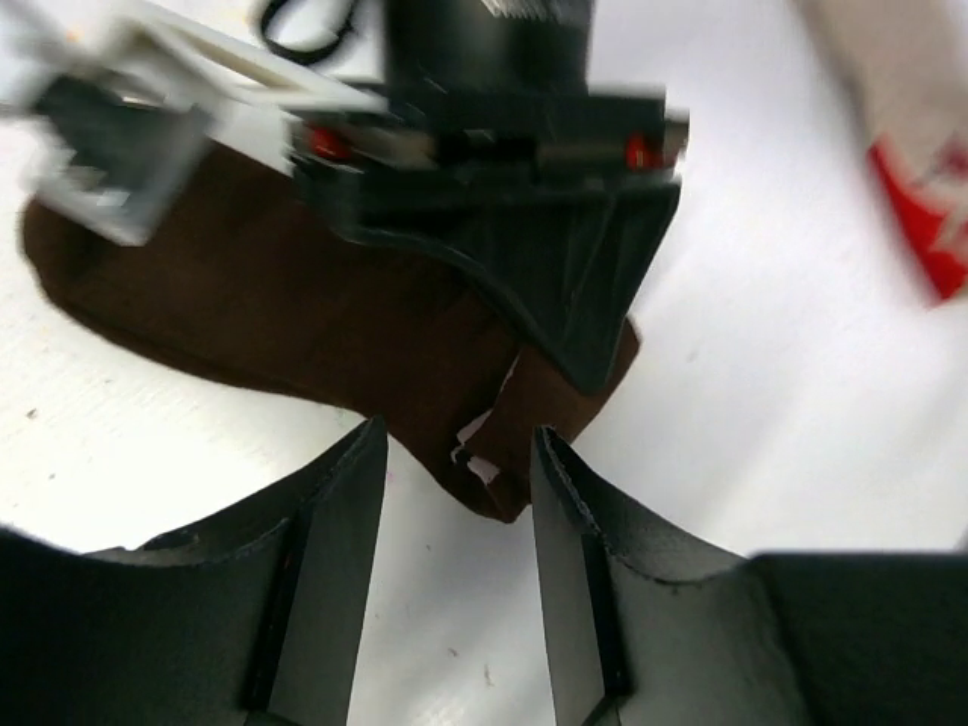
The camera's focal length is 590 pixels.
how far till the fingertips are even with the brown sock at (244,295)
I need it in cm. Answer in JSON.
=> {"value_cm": 8}
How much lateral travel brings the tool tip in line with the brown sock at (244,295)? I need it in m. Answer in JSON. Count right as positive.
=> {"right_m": -0.08}
